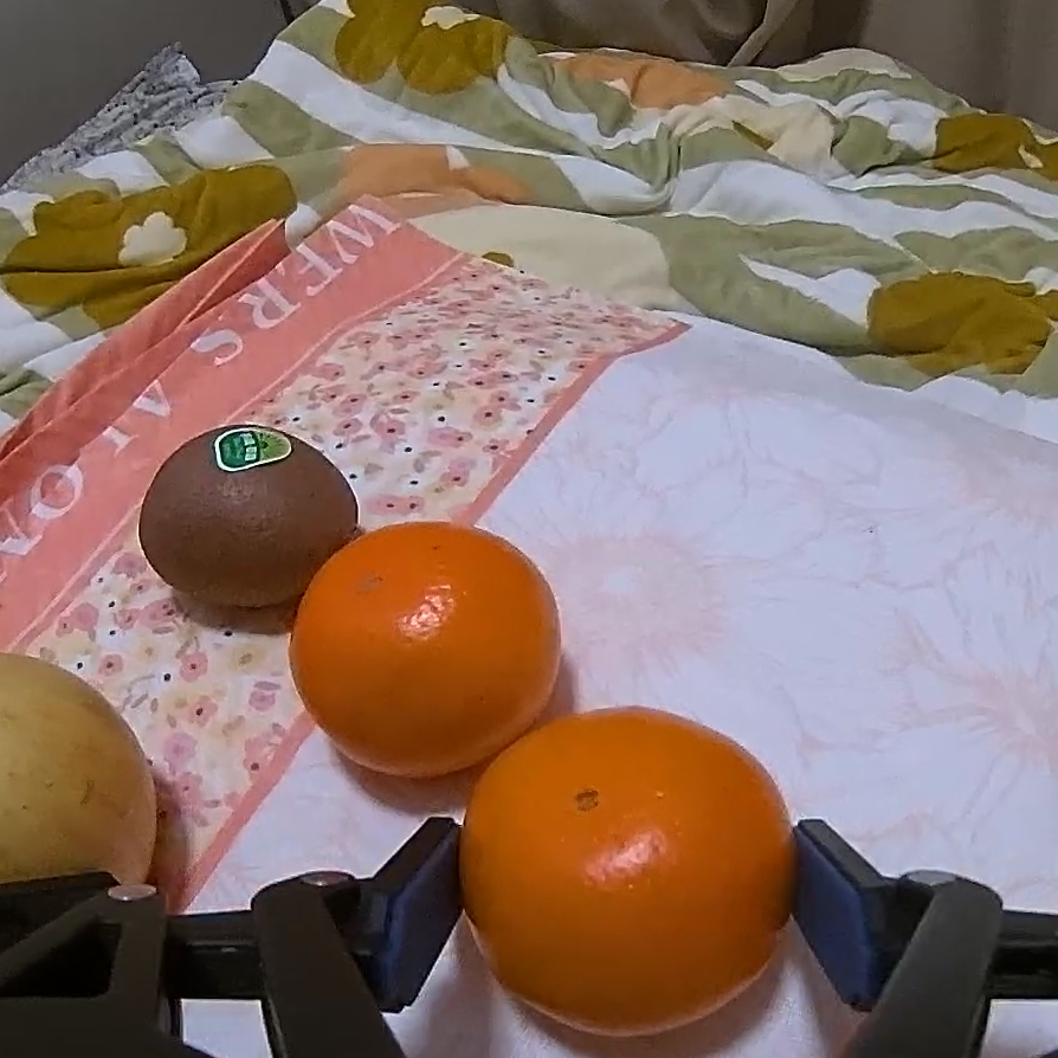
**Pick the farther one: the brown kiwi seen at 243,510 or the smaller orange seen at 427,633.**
The brown kiwi

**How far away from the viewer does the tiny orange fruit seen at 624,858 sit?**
11.7 cm

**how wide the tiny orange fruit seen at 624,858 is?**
4.9 cm

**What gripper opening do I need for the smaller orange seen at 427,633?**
5.8 cm

